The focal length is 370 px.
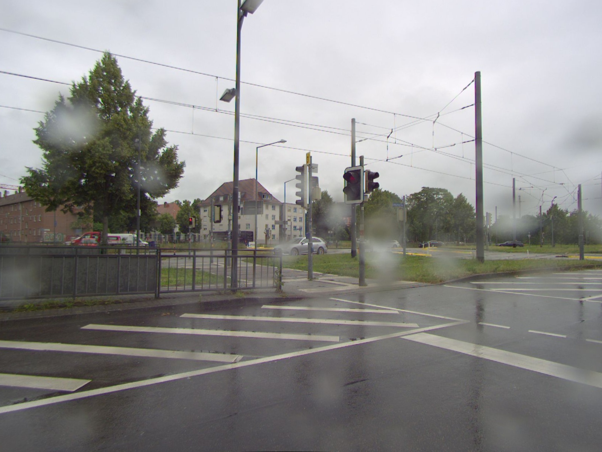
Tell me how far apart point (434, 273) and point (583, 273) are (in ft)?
18.2

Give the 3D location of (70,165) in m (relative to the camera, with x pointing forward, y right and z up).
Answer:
(28.52, -18.08, 4.54)

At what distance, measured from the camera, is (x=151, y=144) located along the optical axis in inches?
1132

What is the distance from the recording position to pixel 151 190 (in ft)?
96.1

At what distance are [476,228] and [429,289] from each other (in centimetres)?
797

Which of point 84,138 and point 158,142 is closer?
point 84,138

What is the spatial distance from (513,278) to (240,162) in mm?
12569

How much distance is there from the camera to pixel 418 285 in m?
10.0

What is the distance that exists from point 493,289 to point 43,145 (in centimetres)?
2824

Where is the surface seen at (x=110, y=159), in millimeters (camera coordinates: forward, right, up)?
(26908, -14097, 4675)

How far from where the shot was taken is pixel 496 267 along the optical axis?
12.9m

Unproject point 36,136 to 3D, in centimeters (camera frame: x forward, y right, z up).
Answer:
(2532, -1852, 604)

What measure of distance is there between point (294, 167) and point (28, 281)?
8.33m

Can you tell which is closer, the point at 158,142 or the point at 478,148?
the point at 478,148

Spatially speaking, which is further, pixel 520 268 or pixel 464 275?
pixel 520 268

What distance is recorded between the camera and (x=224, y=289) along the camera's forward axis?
314 inches

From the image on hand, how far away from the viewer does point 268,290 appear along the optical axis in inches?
328

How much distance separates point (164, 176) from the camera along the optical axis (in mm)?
29931

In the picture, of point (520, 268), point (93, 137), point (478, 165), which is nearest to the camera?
point (520, 268)

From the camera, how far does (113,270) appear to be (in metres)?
6.84

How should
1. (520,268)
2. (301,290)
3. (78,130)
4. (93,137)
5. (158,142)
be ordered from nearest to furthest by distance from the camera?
(301,290) < (520,268) < (93,137) < (78,130) < (158,142)

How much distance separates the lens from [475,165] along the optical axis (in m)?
17.3

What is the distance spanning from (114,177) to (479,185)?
23824mm
